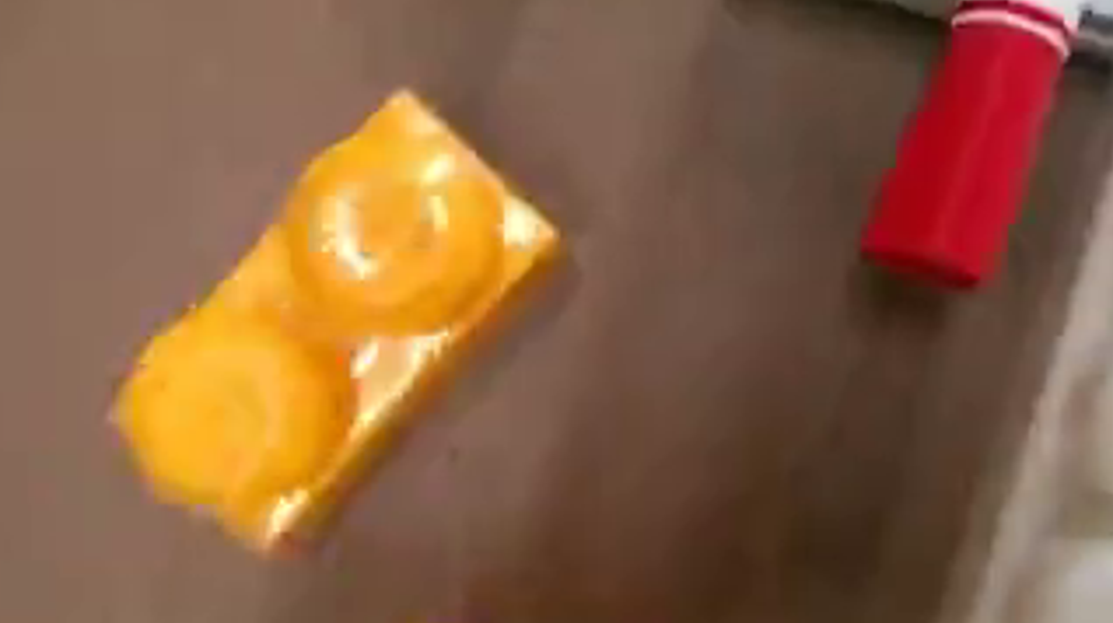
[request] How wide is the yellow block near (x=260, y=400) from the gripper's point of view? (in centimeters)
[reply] approx. 3.1 cm
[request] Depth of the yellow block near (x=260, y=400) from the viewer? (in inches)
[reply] approx. 6.8 in
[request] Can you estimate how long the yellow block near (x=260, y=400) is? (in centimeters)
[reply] approx. 5.9 cm
